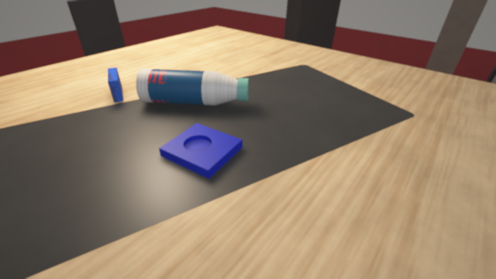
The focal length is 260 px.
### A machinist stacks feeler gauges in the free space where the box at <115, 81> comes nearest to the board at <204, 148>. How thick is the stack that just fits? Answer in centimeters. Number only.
13

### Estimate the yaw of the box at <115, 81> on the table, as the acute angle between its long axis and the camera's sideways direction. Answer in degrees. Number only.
67

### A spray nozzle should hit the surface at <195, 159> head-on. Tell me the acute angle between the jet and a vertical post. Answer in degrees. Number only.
1

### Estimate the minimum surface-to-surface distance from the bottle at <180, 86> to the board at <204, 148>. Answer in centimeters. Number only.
5

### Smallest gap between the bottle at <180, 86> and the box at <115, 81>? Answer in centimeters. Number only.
3

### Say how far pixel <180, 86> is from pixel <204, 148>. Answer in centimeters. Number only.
10

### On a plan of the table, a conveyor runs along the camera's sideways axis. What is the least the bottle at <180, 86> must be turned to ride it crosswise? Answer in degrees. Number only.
87

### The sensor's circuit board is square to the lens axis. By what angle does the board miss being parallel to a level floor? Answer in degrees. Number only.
55

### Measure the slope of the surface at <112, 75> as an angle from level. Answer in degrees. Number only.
2

